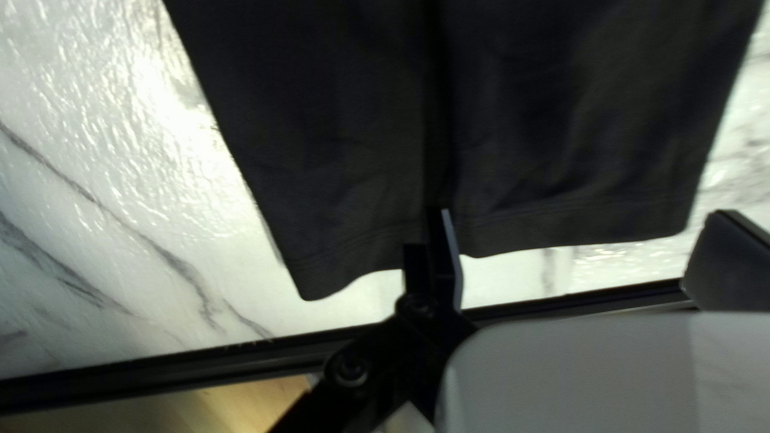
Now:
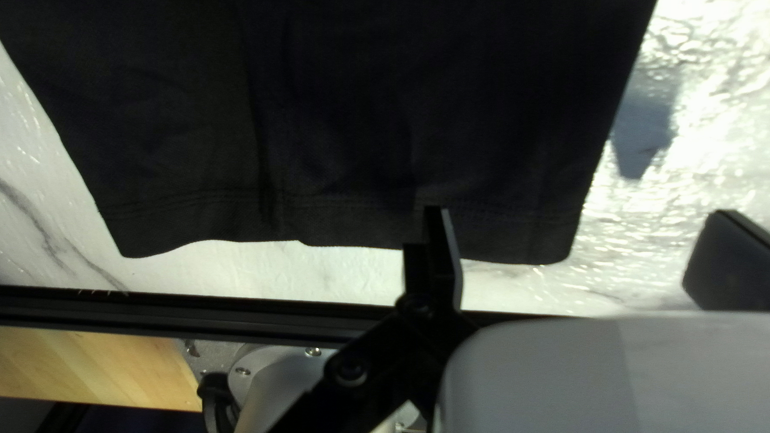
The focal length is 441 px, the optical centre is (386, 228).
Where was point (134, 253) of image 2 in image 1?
[315, 296]
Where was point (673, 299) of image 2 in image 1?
hidden
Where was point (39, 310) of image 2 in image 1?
[191, 372]
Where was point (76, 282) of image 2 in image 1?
[224, 340]
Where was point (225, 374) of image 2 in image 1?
hidden
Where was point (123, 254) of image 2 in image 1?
[304, 298]
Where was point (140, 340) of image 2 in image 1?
[268, 385]
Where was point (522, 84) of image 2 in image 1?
[649, 96]
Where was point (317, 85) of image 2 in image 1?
[487, 125]
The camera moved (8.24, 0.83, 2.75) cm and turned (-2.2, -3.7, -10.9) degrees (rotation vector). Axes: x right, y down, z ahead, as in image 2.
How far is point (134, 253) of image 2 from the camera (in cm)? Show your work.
In image 1: (315, 296)
Lens distortion: small
Without the rotation = (315, 296) rotated by (2.2, 3.7, 10.9) degrees = (334, 267)
Disparity in x = 334 - 134 = 200 px
Pixels from centre = 334 - 386 = -52 px
Depth = (focal length · move right - pixels from centre · move ahead) / disparity = (441 · 8.24 - (-52) · 2.75) / 200 = (3633.84 - (-143)) / 200 = 3776.84 / 200 = 18.9 cm
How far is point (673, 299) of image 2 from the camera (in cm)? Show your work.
In image 1: hidden, so can't triangulate
Estimated depth ≈ 21.1 cm
